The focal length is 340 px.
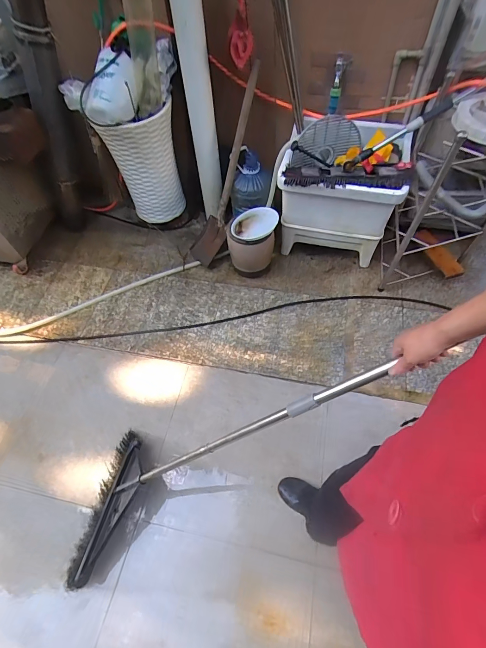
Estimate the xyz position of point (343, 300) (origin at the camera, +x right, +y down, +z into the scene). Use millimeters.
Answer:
(468, -109, 1563)

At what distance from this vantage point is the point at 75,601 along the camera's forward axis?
102.4 centimetres

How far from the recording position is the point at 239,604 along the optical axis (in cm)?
100.2

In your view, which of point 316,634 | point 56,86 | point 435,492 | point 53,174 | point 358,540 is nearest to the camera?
point 435,492

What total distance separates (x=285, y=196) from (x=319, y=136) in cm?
25.9

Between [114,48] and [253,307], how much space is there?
1.11 meters

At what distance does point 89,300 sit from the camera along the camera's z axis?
1637 millimetres

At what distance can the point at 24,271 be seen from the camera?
1707mm

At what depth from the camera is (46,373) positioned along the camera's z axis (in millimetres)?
1437

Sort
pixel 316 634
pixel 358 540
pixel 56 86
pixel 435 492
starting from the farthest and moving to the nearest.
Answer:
pixel 56 86, pixel 316 634, pixel 358 540, pixel 435 492

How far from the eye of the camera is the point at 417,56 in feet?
4.01

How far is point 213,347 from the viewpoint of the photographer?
1474 mm

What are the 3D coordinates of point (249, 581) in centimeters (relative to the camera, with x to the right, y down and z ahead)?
(1.9, 78.5, 102.4)

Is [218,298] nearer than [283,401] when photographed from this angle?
No

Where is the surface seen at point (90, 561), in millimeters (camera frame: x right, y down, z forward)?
(-485, 757, 1072)

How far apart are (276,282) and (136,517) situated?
1120mm

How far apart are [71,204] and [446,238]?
6.226 ft

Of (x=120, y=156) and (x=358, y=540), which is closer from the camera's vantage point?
(x=358, y=540)

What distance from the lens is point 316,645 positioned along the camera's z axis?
928 millimetres

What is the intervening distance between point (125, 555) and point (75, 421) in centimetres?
50.9

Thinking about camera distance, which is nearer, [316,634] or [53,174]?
[316,634]

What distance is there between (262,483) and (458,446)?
1059 millimetres

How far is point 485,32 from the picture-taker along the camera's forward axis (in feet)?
4.12
